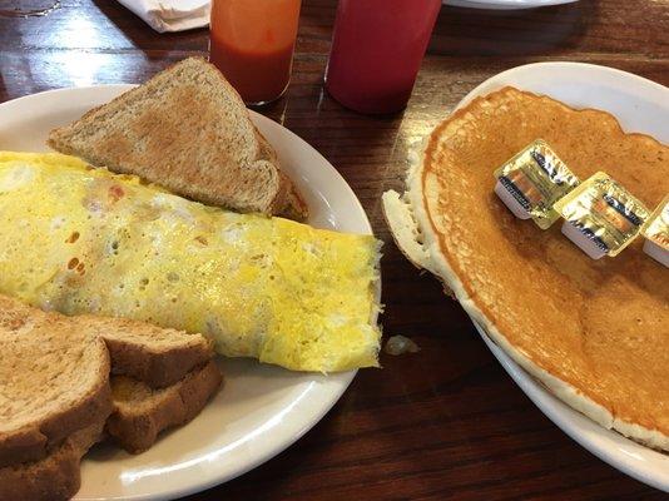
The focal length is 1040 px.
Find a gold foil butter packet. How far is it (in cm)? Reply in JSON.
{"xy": [601, 216], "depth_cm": 51.7}
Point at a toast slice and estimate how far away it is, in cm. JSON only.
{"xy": [186, 140], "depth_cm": 53.1}
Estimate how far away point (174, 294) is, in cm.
47.4
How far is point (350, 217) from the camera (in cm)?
53.2
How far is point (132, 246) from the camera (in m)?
0.48
